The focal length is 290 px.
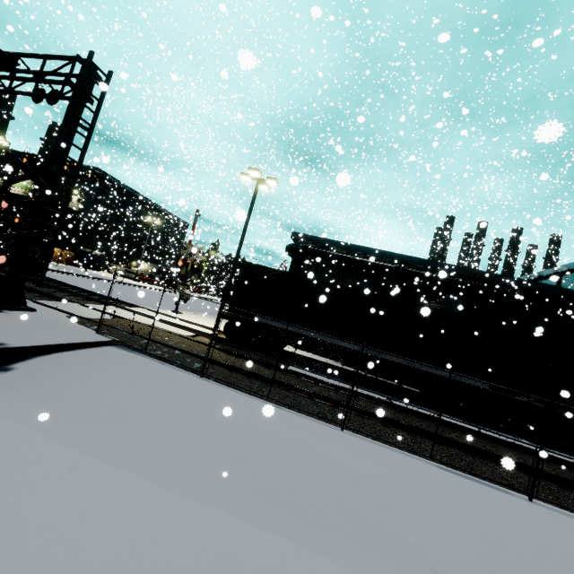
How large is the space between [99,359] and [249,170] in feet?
43.3

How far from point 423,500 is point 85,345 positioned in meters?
8.98

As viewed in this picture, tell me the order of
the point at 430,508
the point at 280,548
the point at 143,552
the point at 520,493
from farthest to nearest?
the point at 520,493 > the point at 430,508 > the point at 280,548 > the point at 143,552

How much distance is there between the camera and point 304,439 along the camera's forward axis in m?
6.15

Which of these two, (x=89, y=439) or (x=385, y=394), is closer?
(x=89, y=439)

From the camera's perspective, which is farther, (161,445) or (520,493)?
(520,493)

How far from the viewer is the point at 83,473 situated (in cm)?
331

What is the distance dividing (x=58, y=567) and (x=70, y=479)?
1.07m

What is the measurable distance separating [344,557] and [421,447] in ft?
14.5

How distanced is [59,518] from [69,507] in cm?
14

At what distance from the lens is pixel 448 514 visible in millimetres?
4848

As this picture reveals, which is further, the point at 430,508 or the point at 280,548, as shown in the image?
the point at 430,508

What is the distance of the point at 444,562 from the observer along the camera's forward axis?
406 centimetres

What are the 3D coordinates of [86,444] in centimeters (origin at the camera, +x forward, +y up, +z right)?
(451, -247, -315)

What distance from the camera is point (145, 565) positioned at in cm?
247

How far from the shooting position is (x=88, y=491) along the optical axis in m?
3.08

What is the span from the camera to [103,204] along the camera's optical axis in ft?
149

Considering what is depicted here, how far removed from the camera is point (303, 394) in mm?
8648

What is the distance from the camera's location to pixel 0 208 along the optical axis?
30.6 ft

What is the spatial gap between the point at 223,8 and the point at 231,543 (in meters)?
9.61

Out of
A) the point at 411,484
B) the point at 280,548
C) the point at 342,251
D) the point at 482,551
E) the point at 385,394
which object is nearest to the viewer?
the point at 280,548

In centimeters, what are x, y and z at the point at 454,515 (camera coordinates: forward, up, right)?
(486, -386, 283)

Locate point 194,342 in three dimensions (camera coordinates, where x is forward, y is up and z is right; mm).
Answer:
(11797, -2267, -3816)
